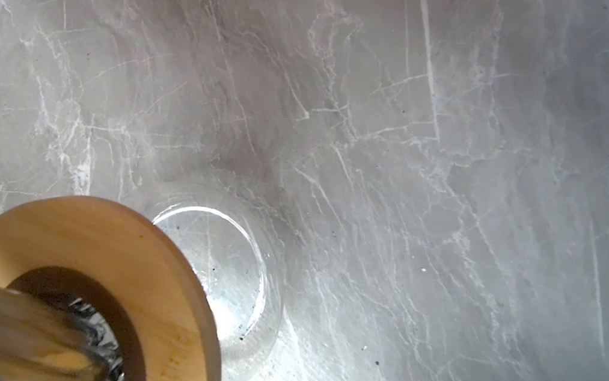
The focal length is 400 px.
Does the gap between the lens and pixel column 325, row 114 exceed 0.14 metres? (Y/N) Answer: Y
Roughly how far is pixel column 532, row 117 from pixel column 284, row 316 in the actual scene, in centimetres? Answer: 16.4 centimetres
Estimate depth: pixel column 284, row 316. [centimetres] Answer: 23.9 centimetres
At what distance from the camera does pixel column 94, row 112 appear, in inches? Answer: 9.8 inches
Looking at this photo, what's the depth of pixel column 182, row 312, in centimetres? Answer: 11.6 centimetres
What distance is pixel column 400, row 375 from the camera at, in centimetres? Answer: 23.2 centimetres
